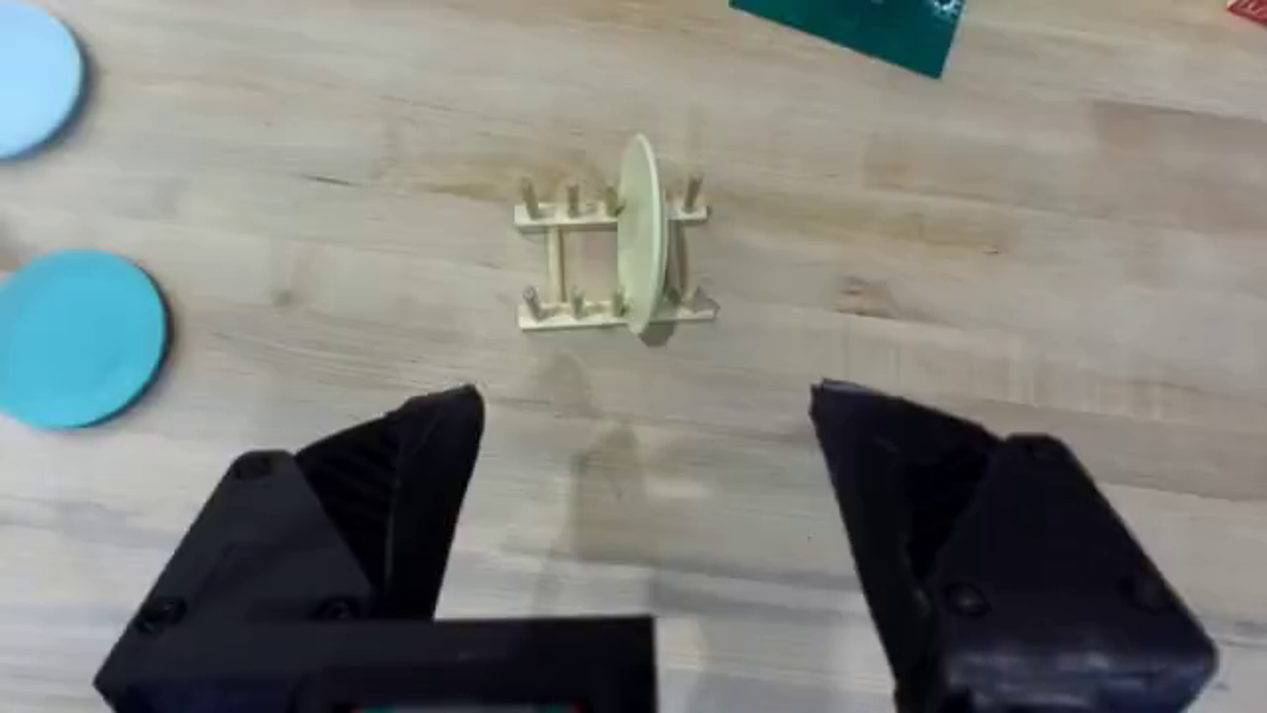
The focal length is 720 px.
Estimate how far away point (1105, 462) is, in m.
0.48
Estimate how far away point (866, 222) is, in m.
0.50
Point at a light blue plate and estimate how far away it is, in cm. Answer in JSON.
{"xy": [82, 300], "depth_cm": 46.4}
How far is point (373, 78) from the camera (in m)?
0.50
